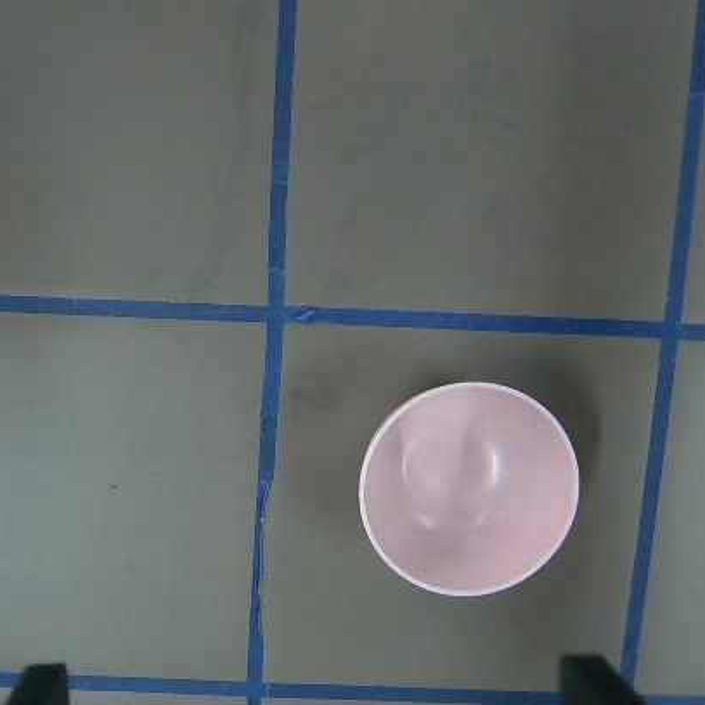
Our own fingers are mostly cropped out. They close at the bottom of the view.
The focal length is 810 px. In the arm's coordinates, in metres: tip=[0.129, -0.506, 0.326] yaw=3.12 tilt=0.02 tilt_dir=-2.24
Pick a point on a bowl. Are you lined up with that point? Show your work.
Bowl: at (472, 480)
Where the gripper would land: (266, 438)
Gap right in the image ≈ 0.127 m
Gap up in the image ≈ -0.029 m
Image right, in the arm's axes = (cos(yaw), sin(yaw)) = (cos(3.12), sin(3.12)) = (-1.000, 0.022)
Image up, in the arm's axes = (-sin(yaw), cos(yaw)) = (-0.022, -1.000)
Move = gap right × image right + gap up × image up = 0.127 × (-1.000, 0.022) + (-0.029) × (-0.022, -1.000) = (-0.126, 0.032) m
Goal = tip + move = (0.129, -0.506) + (-0.126, 0.032) = (0.003, -0.474) m
Length of the move = √((-0.126)² + 0.032²) = 0.130 m
Lined up (within 0.02 m)? 0.130 ≥ 0.02, so no
